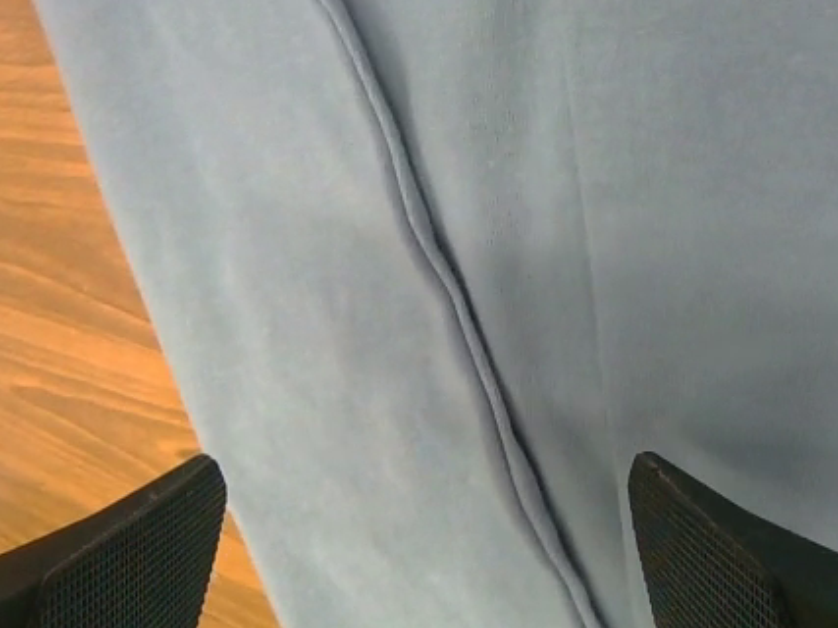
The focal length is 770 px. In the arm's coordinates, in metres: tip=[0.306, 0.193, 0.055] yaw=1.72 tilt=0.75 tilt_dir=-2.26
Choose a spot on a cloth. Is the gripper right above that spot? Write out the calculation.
Cloth: at (507, 193)
Going straight down, the gripper lands at: (505, 411)
Error right in the image ≈ -0.002 m
Error up in the image ≈ 0.049 m
Image right, in the arm's axes = (cos(yaw), sin(yaw)) = (cos(1.72), sin(1.72)) = (-0.149, 0.989)
Image up, in the arm's axes = (-sin(yaw), cos(yaw)) = (-0.989, -0.149)
Move = error right × image right + error up × image up = -0.002 × (-0.149, 0.989) + 0.049 × (-0.989, -0.149) = (-0.048, -0.009) m
New position = tip + move = (0.306, 0.193) + (-0.048, -0.009) = (0.258, 0.184) m
Distance to move = √((-0.048)² + (-0.009)²) = 0.049 m
Lined up (within 0.02 m)? 0.049 ≥ 0.02, so no
